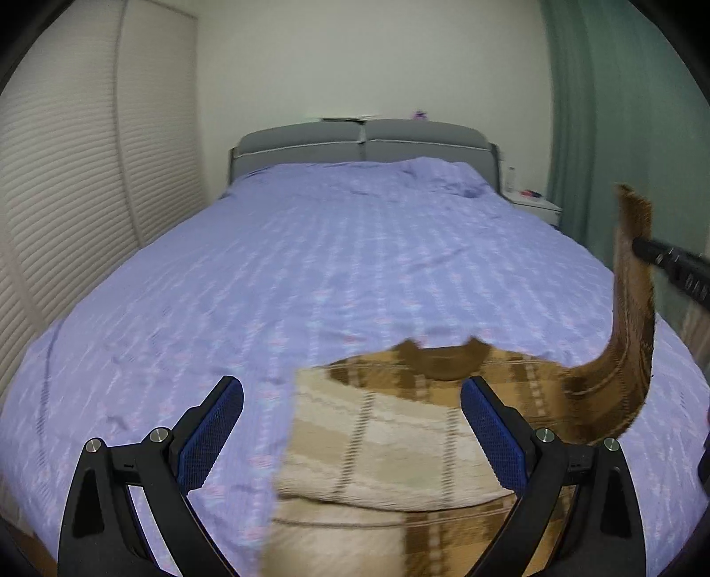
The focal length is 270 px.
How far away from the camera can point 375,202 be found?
0.994m

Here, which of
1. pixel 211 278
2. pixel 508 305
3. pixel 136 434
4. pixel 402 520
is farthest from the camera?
pixel 211 278

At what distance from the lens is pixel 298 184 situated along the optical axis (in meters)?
1.272

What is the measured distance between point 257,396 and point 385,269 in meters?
0.355

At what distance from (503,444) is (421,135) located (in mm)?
1906

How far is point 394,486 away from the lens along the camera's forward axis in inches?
8.44

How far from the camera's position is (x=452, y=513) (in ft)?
0.622

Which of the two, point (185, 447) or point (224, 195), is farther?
point (224, 195)

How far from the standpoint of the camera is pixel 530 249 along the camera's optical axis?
0.640 meters

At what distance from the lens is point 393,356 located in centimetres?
35.1

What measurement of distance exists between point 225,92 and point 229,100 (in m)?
0.093

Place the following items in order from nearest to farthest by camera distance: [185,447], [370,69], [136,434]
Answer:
1. [185,447]
2. [136,434]
3. [370,69]

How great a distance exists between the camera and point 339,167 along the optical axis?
1.422 meters

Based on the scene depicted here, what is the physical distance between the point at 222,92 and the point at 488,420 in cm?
249.9

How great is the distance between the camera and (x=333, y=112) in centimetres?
166.1

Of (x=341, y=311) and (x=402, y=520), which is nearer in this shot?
(x=402, y=520)

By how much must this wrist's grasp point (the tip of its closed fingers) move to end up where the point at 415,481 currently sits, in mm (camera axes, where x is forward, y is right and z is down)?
(88, 63, 141)

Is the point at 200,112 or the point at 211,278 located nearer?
the point at 211,278

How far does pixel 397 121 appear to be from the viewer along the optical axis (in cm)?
155.6

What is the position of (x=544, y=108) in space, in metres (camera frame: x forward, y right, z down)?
(1.341, 1.559, -1.555)

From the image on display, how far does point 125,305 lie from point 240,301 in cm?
34.2

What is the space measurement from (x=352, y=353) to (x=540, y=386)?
27.1 centimetres

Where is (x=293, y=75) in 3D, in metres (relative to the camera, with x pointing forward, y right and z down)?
(1.492, -0.431, -1.695)

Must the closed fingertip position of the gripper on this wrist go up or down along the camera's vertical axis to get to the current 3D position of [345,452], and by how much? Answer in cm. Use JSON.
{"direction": "down", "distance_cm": 11.9}

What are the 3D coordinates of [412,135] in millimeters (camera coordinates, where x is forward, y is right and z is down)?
(1534, 408, -1098)

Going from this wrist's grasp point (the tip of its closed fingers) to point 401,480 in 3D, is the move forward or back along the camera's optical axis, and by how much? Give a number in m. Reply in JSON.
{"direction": "forward", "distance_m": 0.090}

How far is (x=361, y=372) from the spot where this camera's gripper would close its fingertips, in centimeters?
21.0
